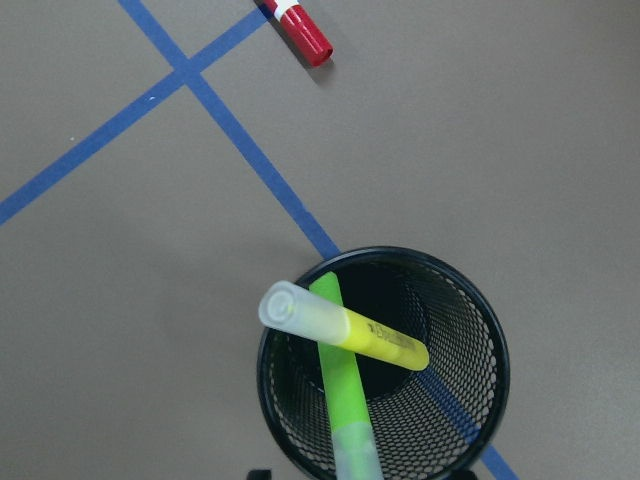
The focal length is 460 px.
point (568, 297) camera depth: 26.4 centimetres
distance camera to point (95, 464): 25.3 centimetres
point (109, 457) camera depth: 25.3 centimetres
point (60, 331) camera distance: 25.6 centimetres
point (114, 64) ↔ point (95, 464) distance: 22.4 centimetres
measured depth of point (316, 42): 25.4 centimetres
